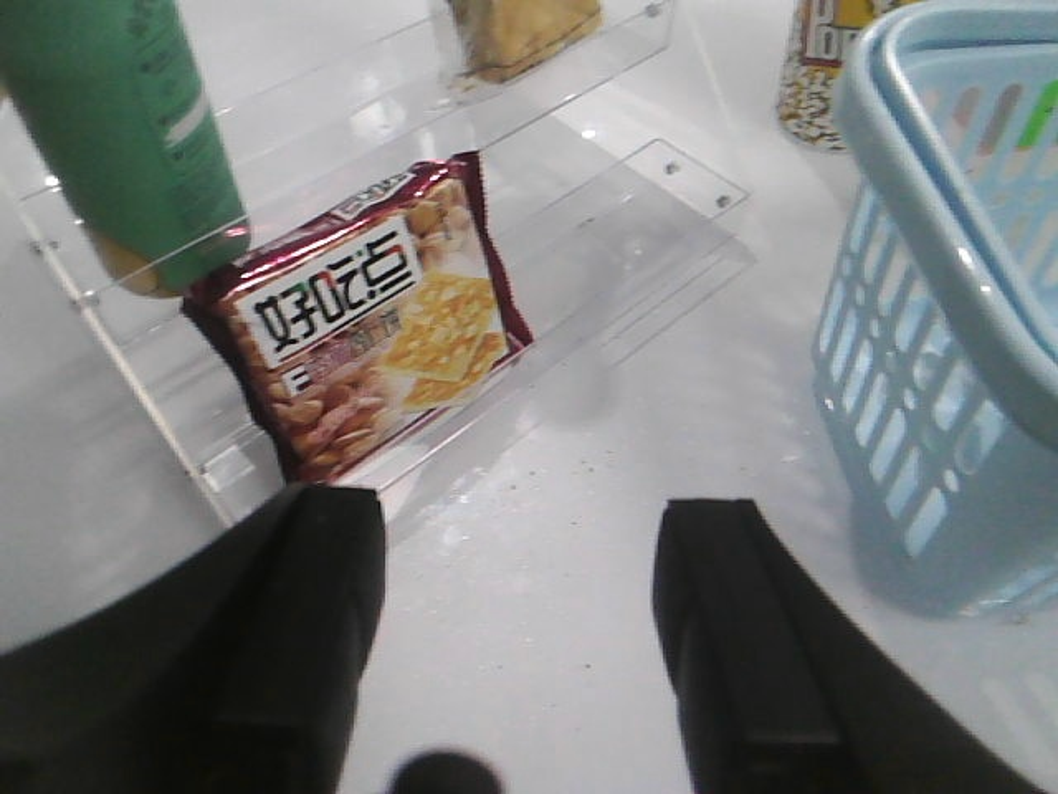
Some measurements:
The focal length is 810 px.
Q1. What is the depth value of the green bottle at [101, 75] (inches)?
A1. About 11.0 inches

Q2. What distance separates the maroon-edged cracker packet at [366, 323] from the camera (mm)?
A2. About 362 millimetres

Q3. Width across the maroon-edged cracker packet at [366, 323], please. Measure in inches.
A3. About 5.4 inches

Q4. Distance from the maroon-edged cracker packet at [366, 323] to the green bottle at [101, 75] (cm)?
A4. About 13.7 centimetres

